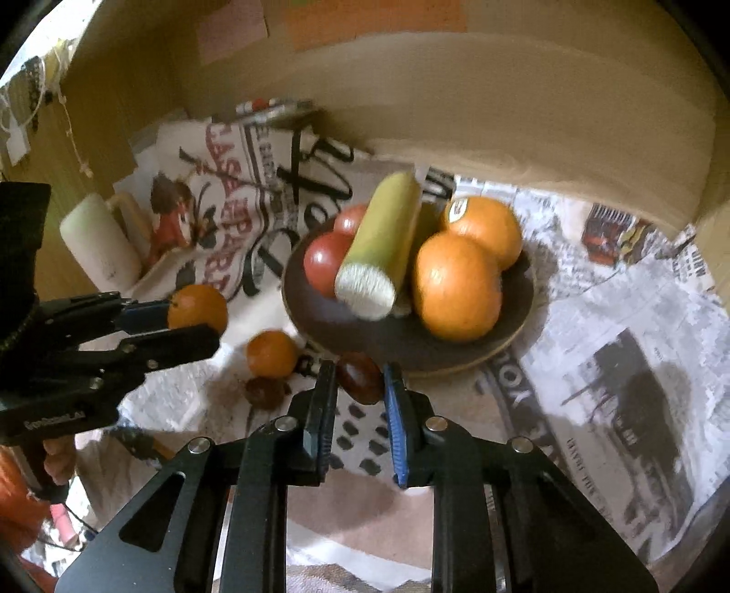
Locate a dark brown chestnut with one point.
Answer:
[361,377]

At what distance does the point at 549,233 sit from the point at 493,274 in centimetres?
18.0

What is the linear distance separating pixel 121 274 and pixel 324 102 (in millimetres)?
353

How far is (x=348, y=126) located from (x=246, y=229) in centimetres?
17.8

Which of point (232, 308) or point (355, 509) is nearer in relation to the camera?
point (355, 509)

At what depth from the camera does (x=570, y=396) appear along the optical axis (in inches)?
5.15

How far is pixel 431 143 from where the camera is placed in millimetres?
275

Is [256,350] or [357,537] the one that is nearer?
[357,537]

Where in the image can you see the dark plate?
[411,351]

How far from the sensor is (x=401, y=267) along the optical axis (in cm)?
14.1

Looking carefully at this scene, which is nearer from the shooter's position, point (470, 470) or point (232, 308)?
point (470, 470)

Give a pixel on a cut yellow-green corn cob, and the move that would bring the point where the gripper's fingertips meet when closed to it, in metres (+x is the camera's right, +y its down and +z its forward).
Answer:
[381, 244], offset (0.012, -0.066, 0.012)

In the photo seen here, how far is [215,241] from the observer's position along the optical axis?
0.31 m

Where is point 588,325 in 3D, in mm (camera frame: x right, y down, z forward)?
(173, 17, 158)

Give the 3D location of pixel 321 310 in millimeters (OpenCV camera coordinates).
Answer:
(-24, 6, 196)

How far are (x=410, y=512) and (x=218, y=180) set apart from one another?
35.1cm

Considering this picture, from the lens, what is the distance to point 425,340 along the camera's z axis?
167mm

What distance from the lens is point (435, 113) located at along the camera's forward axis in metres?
0.25

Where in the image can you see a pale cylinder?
(98, 244)

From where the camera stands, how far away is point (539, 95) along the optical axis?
175 mm

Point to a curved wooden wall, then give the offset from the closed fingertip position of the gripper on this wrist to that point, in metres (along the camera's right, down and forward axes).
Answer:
(456, 91), offset (0.102, -0.252, 0.087)

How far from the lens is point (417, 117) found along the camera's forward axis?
0.26m
